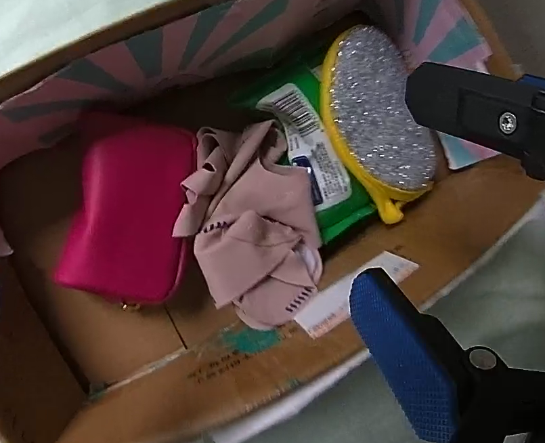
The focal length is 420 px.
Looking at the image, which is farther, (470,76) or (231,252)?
(231,252)

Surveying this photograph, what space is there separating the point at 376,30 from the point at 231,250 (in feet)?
0.514

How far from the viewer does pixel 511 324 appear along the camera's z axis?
11.86 inches

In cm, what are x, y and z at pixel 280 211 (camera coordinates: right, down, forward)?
(0.4, -0.6, 22.5)

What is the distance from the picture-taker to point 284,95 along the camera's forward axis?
0.735 ft

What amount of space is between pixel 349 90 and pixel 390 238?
3.46 inches

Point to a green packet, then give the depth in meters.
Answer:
(325, 157), 0.229 meters

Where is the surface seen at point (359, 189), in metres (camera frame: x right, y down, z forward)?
(0.051, -0.017, 0.239)

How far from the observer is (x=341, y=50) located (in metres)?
0.212

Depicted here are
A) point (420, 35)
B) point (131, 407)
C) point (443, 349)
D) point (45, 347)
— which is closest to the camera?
point (443, 349)

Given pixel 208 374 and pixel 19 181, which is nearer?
pixel 208 374

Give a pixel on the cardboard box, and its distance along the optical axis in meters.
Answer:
(434, 238), 0.216 meters

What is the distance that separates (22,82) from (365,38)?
0.607ft

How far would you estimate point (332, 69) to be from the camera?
8.28 inches

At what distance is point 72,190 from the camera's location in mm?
225

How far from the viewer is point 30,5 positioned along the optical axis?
0.223m

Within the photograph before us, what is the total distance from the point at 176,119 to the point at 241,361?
143 millimetres

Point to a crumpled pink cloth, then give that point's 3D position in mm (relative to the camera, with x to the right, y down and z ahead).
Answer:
(251, 238), at (-10, 8, 208)

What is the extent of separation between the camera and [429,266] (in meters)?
0.197

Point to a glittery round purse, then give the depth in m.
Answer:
[380, 118], 0.222 m

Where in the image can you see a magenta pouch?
(125, 214)

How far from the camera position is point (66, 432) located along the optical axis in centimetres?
17.6
